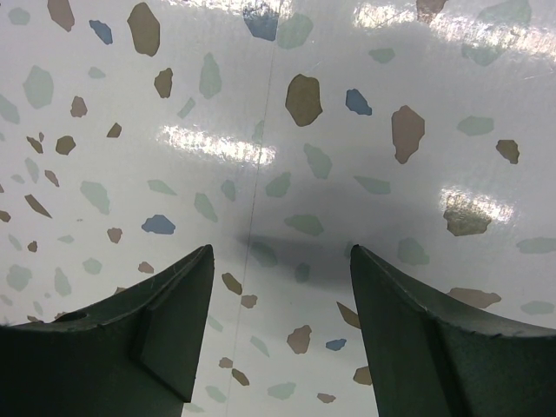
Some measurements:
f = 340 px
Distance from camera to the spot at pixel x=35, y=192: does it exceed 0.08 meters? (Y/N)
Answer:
Y
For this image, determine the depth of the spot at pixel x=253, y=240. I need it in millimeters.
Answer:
roughly 162 millimeters
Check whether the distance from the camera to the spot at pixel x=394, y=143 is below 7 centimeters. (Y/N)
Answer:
N
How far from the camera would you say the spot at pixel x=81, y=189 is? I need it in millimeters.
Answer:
roughly 178 millimeters
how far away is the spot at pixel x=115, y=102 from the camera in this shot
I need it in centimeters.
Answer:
roughly 15.3 centimeters
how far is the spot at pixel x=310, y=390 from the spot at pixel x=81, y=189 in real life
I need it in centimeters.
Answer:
roughly 16.6 centimeters
